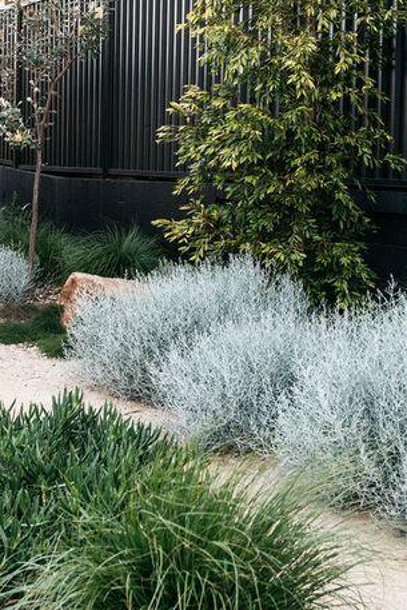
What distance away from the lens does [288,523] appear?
94.5 inches

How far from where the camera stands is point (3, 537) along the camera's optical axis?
266cm

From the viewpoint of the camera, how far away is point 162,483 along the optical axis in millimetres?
2577

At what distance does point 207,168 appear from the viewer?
710 centimetres

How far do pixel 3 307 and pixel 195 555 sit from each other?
631 centimetres

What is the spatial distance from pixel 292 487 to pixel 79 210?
27.4 ft

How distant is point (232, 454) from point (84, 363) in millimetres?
1691

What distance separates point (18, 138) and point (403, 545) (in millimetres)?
6566

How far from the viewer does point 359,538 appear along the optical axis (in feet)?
10.7

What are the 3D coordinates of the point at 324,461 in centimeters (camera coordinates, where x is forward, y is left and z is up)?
(355, -44, -56)

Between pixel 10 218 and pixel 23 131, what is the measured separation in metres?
1.58

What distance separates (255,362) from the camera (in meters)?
4.57

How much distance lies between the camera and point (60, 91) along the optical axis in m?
11.1

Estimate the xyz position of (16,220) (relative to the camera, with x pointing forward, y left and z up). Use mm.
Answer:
(10131, 1923, 872)

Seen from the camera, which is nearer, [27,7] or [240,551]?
[240,551]

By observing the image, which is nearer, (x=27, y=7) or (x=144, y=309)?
(x=144, y=309)

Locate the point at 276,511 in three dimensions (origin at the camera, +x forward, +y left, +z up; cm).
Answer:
(241, -18, -50)

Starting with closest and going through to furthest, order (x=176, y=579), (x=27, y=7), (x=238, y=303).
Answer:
(x=176, y=579) → (x=238, y=303) → (x=27, y=7)

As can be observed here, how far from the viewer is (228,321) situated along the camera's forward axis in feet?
17.0

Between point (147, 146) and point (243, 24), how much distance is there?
287cm

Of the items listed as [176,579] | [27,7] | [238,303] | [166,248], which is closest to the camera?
[176,579]

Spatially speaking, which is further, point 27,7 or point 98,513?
point 27,7

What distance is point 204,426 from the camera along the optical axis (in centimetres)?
432
